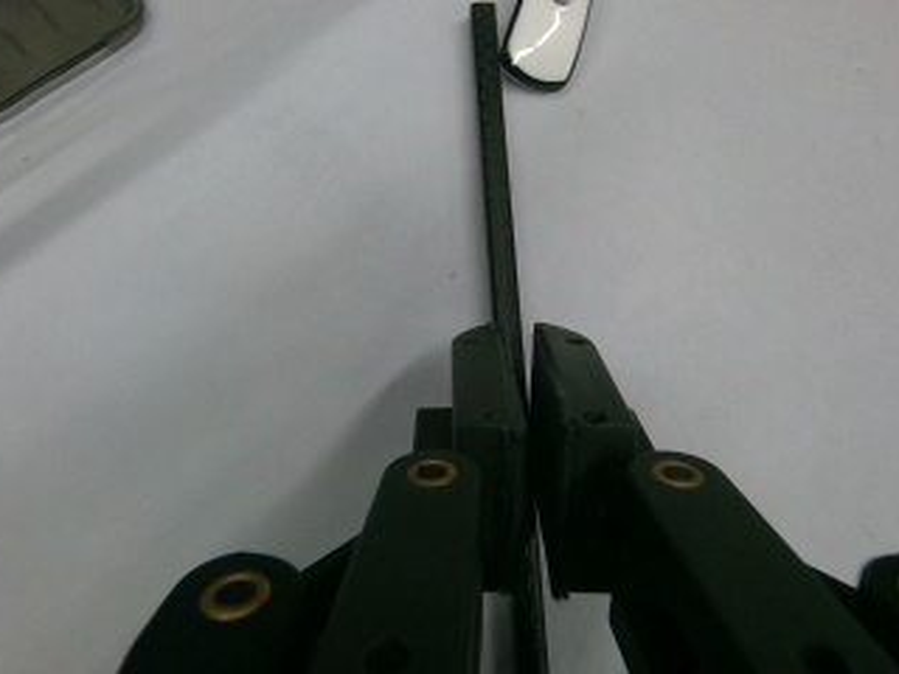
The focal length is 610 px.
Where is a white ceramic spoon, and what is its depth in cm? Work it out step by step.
Pixel: (546, 35)
Endpoints: (510, 31), (579, 48)
Span in the image = √((579 - 510)² + (48 - 31)²) = 71 px
Physical span ≈ 1.6 cm
Depth = focal length × physical span / span in the image = 610 × 1.6 / 71 = 13.7 cm
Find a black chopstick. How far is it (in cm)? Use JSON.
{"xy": [495, 181], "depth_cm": 12.8}
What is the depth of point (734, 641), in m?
0.05
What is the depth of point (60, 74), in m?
0.13
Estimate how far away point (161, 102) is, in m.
0.14
